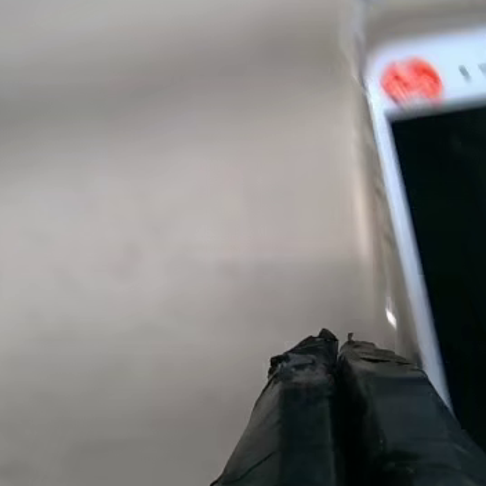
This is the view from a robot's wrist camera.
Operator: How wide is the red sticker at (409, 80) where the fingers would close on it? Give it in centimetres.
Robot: Around 1.3 cm across.
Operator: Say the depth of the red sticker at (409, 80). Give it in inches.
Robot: 4.7 in from the camera.
